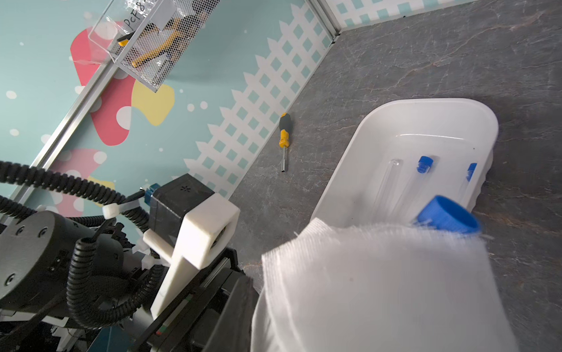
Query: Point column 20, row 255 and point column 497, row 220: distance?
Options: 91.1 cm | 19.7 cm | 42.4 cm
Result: 42.4 cm
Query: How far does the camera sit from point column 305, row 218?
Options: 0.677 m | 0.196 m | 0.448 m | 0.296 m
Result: 0.448 m
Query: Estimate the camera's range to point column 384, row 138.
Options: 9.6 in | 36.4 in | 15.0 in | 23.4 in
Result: 15.0 in
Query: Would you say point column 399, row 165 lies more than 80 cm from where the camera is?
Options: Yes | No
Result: No
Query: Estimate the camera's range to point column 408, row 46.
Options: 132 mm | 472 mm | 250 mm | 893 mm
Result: 472 mm
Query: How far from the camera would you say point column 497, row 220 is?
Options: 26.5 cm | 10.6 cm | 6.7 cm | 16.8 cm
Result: 26.5 cm
